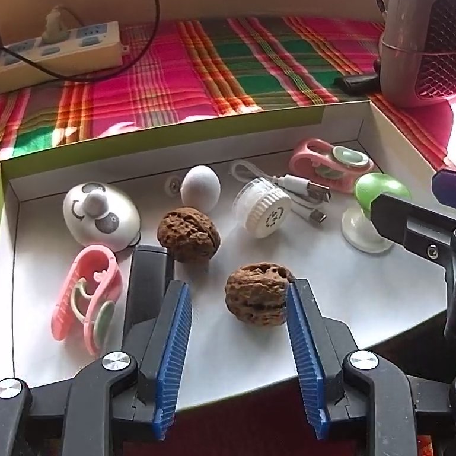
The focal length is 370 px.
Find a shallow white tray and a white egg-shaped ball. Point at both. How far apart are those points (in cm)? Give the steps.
Shallow white tray: at (392, 144), depth ≈ 22.0 cm
White egg-shaped ball: at (200, 185), depth ≈ 18.8 cm
Gap across the image ≈ 12.2 cm
Depth gap = 22.0 − 18.8 = 3.2 cm
Straight-line distance = √(gap across the image² + depth gap²) = √(12.2² + 3.2²) = 12.6 cm
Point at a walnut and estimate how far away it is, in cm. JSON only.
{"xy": [257, 300], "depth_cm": 14.5}
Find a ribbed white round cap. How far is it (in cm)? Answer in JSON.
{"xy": [262, 207], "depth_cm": 17.7}
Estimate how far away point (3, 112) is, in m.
0.28
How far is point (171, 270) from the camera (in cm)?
15.5
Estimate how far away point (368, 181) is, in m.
0.18
